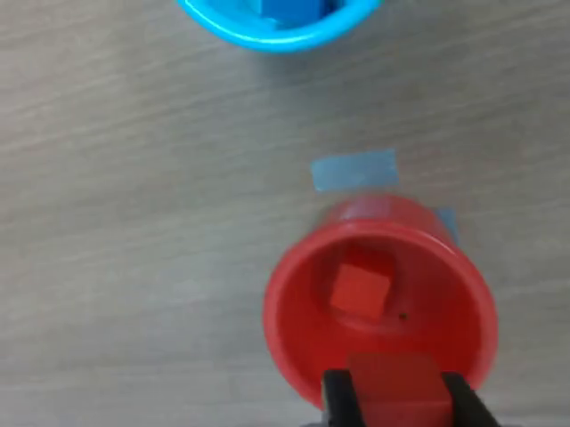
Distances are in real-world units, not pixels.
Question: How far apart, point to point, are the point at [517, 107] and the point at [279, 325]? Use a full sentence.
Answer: As the crow flies, the point at [517, 107] to the point at [279, 325] is 6 inches.

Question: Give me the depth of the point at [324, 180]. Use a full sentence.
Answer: The camera sees the point at [324, 180] at a depth of 11 inches.

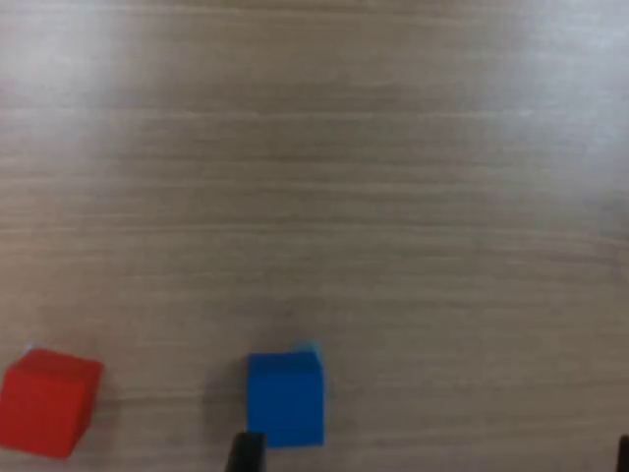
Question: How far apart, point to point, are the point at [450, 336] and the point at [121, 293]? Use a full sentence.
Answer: As the crow flies, the point at [450, 336] to the point at [121, 293] is 5 inches.

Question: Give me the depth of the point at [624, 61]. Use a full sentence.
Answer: The camera sees the point at [624, 61] at a depth of 9 inches.

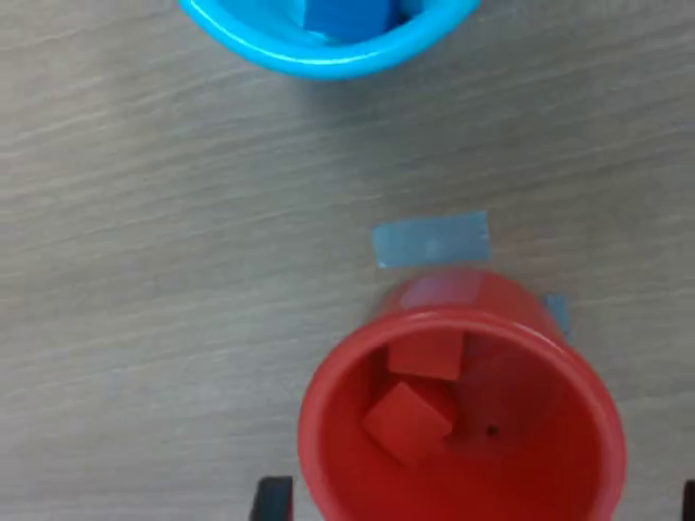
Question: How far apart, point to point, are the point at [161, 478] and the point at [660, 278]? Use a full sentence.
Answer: As the crow flies, the point at [161, 478] to the point at [660, 278] is 9 inches.

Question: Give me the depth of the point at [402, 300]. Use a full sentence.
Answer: The camera sees the point at [402, 300] at a depth of 9 inches.

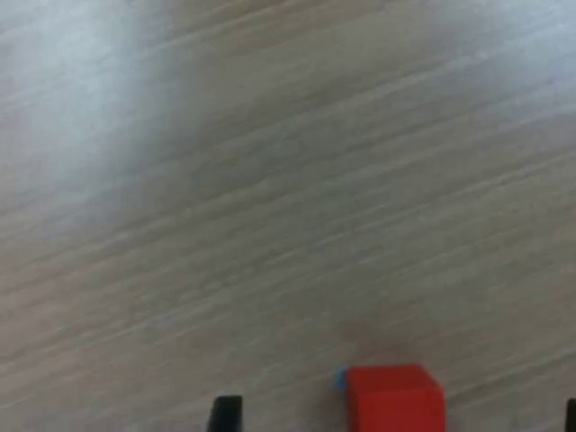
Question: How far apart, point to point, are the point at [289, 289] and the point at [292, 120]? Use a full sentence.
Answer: As the crow flies, the point at [289, 289] to the point at [292, 120] is 2 inches.

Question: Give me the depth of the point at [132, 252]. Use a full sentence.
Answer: The camera sees the point at [132, 252] at a depth of 7 inches.

